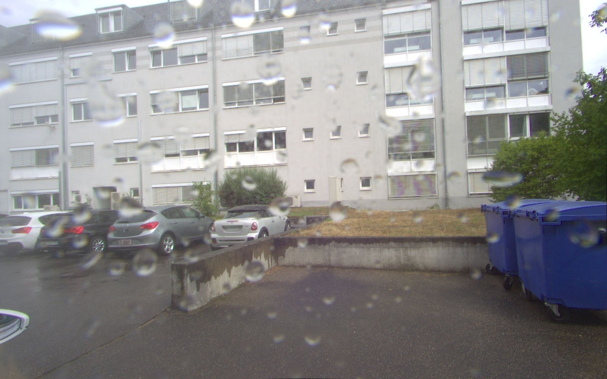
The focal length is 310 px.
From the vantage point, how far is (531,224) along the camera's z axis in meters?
3.90

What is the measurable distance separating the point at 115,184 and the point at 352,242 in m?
20.5

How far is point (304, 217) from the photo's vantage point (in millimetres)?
13527

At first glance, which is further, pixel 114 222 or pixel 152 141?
pixel 152 141

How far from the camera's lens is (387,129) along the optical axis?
18319 mm

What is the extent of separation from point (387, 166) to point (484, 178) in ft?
17.3

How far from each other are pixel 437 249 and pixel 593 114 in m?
6.41

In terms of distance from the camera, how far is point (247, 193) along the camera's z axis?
14433mm

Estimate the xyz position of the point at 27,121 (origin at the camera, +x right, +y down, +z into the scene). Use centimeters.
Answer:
(-2037, -523, 2292)

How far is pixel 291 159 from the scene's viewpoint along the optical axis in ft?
63.3

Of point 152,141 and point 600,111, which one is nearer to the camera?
point 600,111

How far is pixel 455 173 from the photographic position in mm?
17583

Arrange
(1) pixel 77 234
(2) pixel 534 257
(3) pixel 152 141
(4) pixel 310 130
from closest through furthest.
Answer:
(2) pixel 534 257, (1) pixel 77 234, (4) pixel 310 130, (3) pixel 152 141

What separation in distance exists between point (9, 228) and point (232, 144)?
1397cm

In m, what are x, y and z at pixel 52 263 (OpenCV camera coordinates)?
(-7.05, 1.84, 8.72)

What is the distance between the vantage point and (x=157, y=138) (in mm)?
20951

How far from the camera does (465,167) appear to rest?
689 inches

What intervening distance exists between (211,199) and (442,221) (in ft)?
42.2

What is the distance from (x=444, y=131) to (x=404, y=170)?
303cm

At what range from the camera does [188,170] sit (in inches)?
809

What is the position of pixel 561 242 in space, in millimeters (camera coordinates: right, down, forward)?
(2853, 501, 3440)

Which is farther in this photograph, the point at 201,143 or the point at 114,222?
the point at 201,143

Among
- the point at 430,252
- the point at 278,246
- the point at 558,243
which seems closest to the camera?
the point at 558,243
